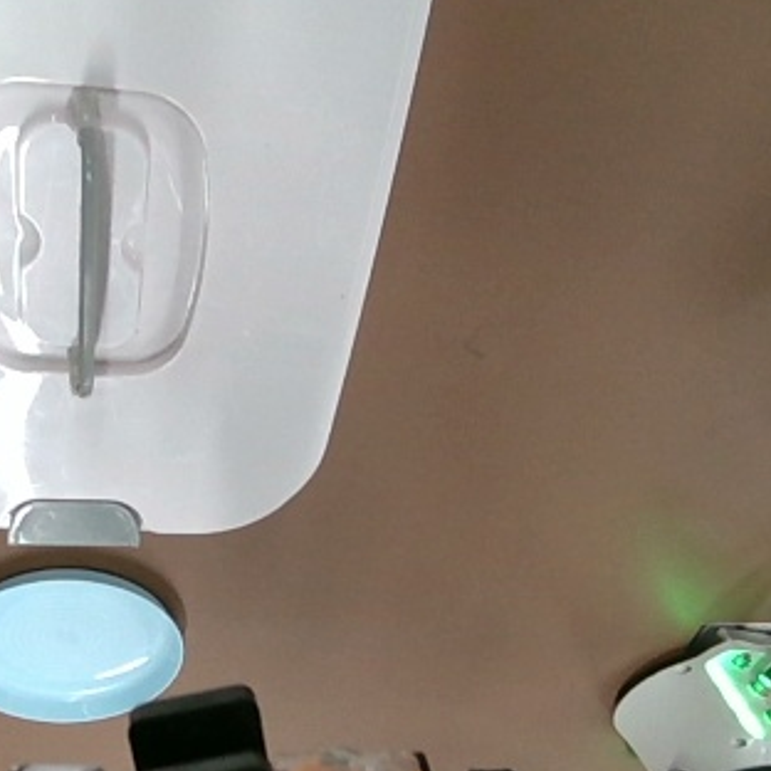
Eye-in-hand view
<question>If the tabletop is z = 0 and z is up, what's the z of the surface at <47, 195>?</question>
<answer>15.3 cm.</answer>
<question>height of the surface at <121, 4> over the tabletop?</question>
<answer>15.4 cm.</answer>
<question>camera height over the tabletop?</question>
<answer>49.3 cm.</answer>
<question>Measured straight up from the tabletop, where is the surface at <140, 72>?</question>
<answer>15.4 cm.</answer>
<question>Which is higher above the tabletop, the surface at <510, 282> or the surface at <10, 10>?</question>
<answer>The surface at <10, 10>.</answer>
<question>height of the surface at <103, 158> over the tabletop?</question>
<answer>15.6 cm.</answer>
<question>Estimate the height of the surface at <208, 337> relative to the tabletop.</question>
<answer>15.3 cm.</answer>
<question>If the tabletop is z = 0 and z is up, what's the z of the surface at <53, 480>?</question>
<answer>15.4 cm.</answer>
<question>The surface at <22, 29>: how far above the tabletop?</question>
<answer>15.4 cm.</answer>
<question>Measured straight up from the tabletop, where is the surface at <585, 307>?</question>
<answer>0.0 cm.</answer>
